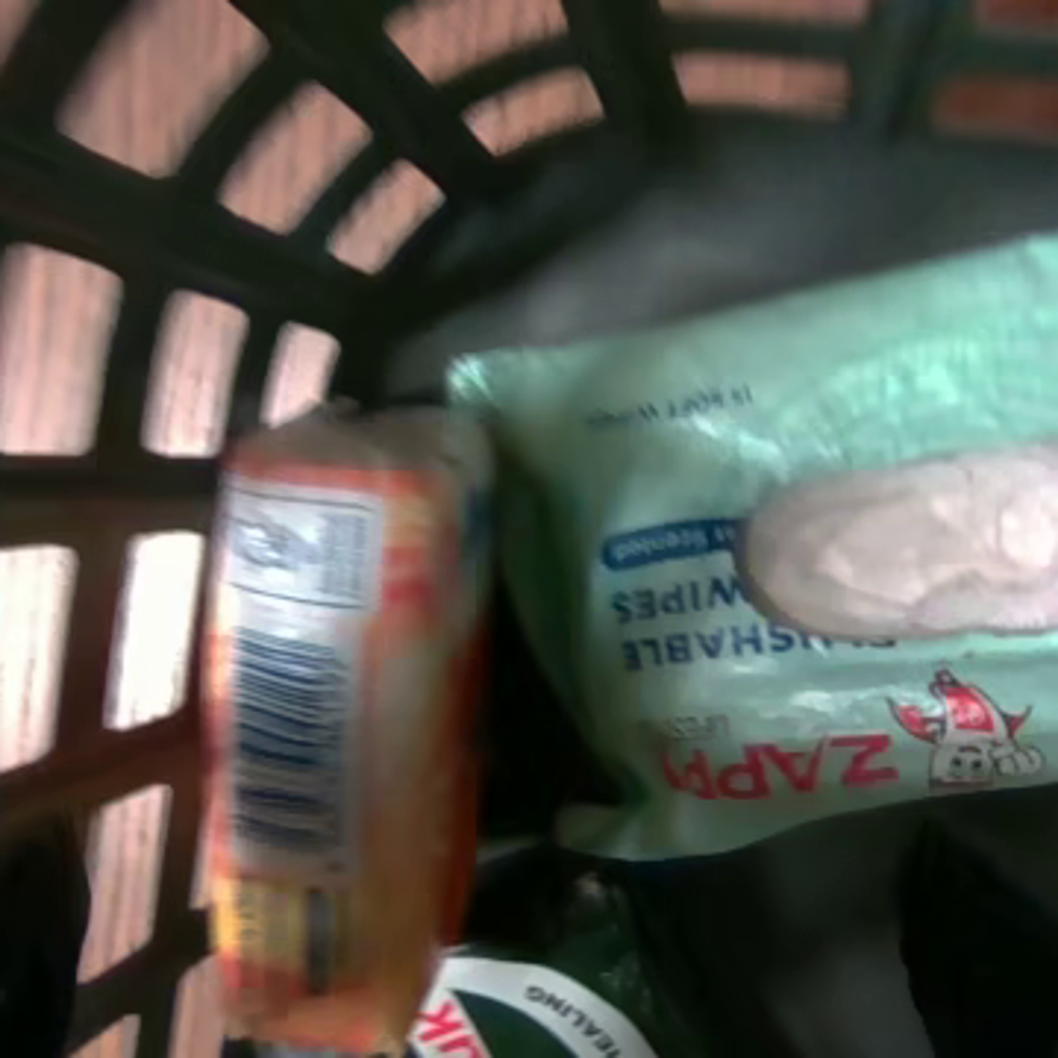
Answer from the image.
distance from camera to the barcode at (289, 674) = 105 mm.
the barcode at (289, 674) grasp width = 12 mm.
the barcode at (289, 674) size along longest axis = 24 mm.
